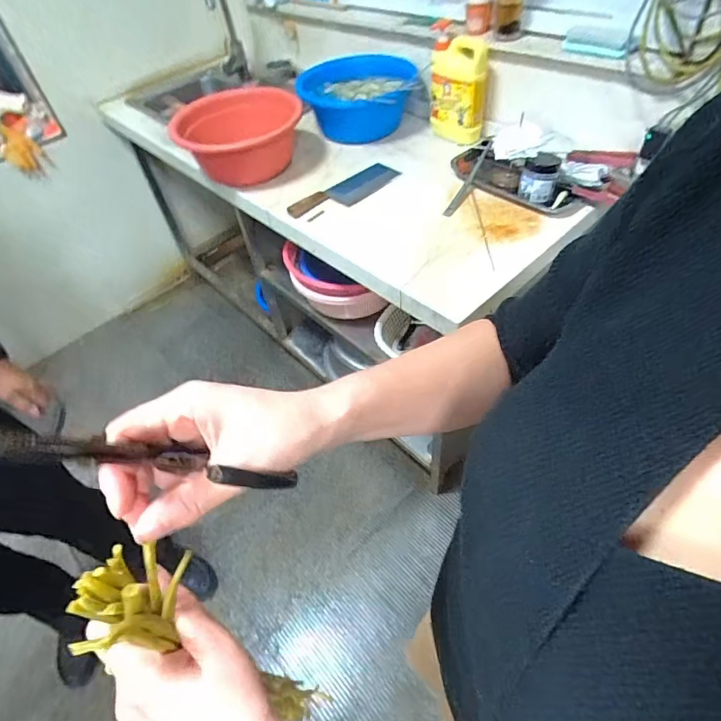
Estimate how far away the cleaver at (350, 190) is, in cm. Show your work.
Endpoints: (294, 218), (395, 170)
True span: about 26.6 cm
Apparent span = sqrt((395 - 294)^2 + (218 - 170)^2) = 112 px
Focal length: about 460 px
Distance = focal length * true span / apparent span = 460 * 26.6 / 112 = 109.2 cm
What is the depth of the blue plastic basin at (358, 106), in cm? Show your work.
Endpoints: (295, 82), (418, 82)
True span: about 33.7 cm
Apparent span = 418 - 295 = 123 px
Distance = focal length * true span / apparent span = 460 * 33.7 / 123 = 126.0 cm
